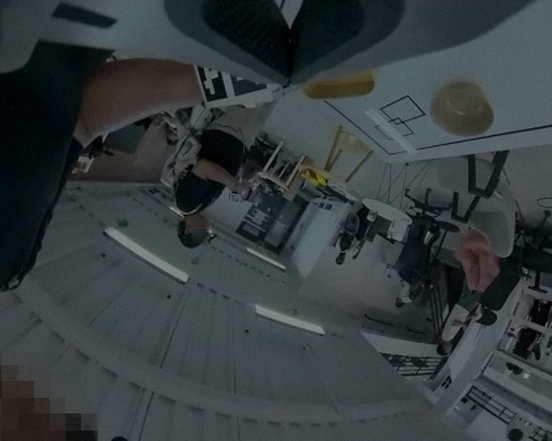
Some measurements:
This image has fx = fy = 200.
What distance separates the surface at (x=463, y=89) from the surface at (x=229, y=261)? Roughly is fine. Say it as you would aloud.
five hundred twelve centimetres
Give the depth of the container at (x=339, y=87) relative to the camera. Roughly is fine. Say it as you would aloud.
thirty-one centimetres
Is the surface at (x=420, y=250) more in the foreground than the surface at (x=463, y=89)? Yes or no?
no
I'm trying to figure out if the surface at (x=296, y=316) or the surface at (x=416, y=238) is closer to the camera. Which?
the surface at (x=416, y=238)
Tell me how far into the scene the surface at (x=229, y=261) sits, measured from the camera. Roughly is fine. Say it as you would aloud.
four hundred ninety-four centimetres
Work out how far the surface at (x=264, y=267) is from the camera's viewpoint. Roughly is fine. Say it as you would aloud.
five hundred twenty-six centimetres
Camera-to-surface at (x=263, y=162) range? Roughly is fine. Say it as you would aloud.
three hundred ninety-four centimetres
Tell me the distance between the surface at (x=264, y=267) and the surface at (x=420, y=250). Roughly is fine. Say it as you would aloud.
three hundred eighty-nine centimetres
